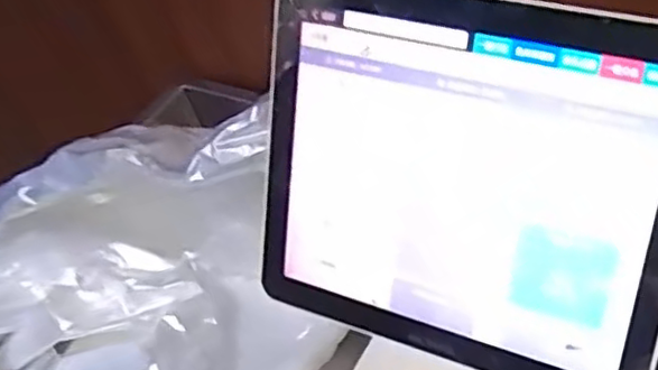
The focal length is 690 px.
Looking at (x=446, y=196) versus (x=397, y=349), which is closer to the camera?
(x=446, y=196)

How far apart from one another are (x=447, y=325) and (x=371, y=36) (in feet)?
0.75

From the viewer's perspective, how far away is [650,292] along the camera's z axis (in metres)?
0.43

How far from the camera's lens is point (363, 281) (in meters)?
0.58

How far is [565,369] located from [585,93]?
201 mm

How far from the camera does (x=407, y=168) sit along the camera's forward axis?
1.789 ft

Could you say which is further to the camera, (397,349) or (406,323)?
(397,349)

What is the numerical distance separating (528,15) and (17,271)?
1.978ft

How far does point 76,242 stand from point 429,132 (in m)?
0.47

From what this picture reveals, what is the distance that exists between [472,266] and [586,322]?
0.10 m

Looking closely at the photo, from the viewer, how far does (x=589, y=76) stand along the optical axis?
17.57 inches

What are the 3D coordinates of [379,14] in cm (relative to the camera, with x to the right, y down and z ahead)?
(4.0, -12.5, 53.0)

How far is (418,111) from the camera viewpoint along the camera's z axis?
526mm

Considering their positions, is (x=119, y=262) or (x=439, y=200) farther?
(x=119, y=262)

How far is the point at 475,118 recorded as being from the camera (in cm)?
50.3

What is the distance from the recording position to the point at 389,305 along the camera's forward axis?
563 mm

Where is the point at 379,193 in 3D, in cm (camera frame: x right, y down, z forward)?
(4.2, 0.7, 56.5)

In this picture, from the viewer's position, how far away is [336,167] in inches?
23.10

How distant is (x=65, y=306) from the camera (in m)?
0.81

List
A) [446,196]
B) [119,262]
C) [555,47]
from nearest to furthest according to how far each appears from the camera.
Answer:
1. [555,47]
2. [446,196]
3. [119,262]

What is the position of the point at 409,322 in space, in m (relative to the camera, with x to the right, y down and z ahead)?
(0.065, 0.111, 0.553)

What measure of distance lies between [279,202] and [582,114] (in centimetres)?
27.1

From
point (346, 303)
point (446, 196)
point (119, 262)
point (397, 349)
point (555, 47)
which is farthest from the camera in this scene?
point (119, 262)
